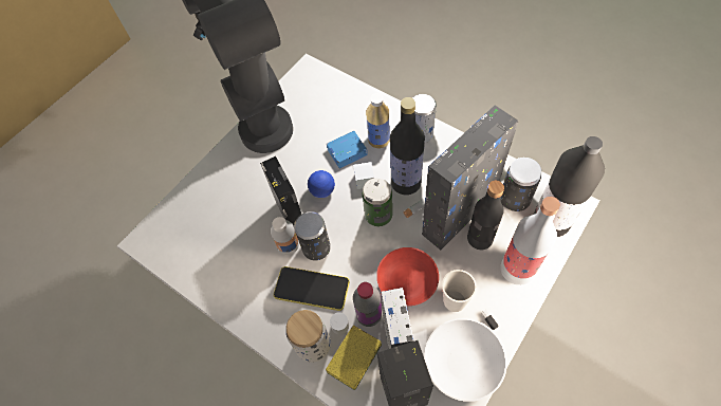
**Question:** Find the distance between the surface at 435,163 and the camera.
**Answer:** I'd say 99.5cm.

**Question:** I need to know if the bottle near 486,217 is closer than 60cm to the camera.
**Answer:** No

**Question:** how about the jar near 308,335, is it farther than 53cm from the camera
**Answer:** Yes

**Question:** Has the surface at 86,57 got more than 100cm of space between it and the camera?
**Answer:** Yes

**Question:** how about the box near 405,377, is it farther than 70cm from the camera
**Answer:** Yes

**Question:** Not the pixel distance, the real one: how far is the bottle near 486,217 from the box near 405,377?
**Answer:** 37.5cm

**Question:** Find the distance between the surface at 628,365 and the camera.
**Answer:** The depth is 176.2cm.

